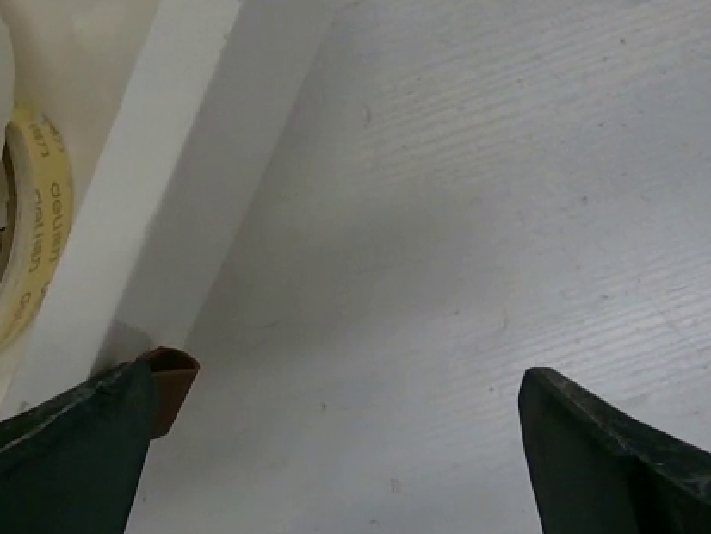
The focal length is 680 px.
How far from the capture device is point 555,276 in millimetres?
265

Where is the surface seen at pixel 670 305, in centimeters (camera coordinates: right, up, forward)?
(12.3, -1.5, 26.1)

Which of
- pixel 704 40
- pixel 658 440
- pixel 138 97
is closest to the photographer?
pixel 658 440

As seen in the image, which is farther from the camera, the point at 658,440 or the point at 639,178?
the point at 639,178

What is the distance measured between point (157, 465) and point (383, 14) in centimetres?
20.8

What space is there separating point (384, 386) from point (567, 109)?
0.424ft

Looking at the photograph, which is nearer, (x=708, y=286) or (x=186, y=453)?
(x=708, y=286)

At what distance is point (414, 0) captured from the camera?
258 millimetres

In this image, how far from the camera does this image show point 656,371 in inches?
10.42

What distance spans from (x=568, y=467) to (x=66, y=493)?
8.4 cm

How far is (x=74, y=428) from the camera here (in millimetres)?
111

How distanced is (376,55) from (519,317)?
11.6cm

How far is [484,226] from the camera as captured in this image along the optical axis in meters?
0.265

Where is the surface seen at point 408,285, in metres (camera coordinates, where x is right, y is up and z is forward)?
(0.021, -0.007, 0.271)

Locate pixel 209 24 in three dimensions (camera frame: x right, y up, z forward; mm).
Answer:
(-29, 47, 134)

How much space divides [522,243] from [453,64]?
7.3 centimetres

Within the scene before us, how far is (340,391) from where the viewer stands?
10.96 inches

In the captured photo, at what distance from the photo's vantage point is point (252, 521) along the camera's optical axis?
289 mm

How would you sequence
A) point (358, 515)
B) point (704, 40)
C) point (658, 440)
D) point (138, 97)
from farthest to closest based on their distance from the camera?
1. point (358, 515)
2. point (704, 40)
3. point (138, 97)
4. point (658, 440)

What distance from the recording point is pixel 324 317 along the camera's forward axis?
275 mm

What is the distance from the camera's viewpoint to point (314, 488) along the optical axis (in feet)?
0.933

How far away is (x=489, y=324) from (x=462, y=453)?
5.6cm
